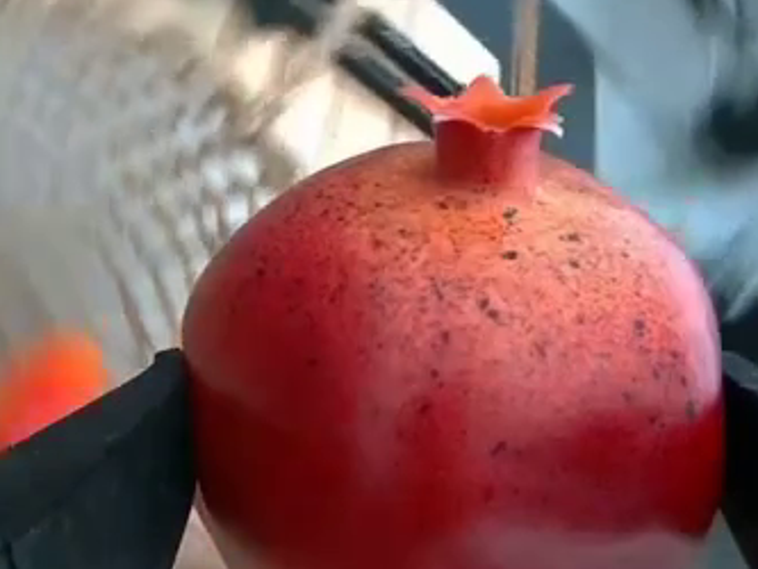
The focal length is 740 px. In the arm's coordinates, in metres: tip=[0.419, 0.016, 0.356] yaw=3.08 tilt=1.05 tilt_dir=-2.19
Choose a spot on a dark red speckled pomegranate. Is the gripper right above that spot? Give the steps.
Dark red speckled pomegranate: at (454, 408)
Going straight down, the gripper lands at: (462, 379)
Offset right in the image ≈ -0.022 m
Offset up in the image ≈ -0.012 m
Image right, in the arm's axes = (cos(yaw), sin(yaw)) = (cos(3.08), sin(3.08)) = (-0.998, 0.062)
Image up, in the arm's axes = (-sin(yaw), cos(yaw)) = (-0.062, -0.998)
Move = offset right · image right + offset up · image up = -0.022 · (-0.998, 0.062) + (-0.012) · (-0.062, -0.998) = (0.023, 0.011) m
New position = tip + move = (0.419, 0.016) + (0.023, 0.011) = (0.442, 0.027) m
Length of the move = √(0.023² + 0.011²) = 0.025 m
Lined up (within 0.02 m)? 0.025 ≥ 0.02, so no
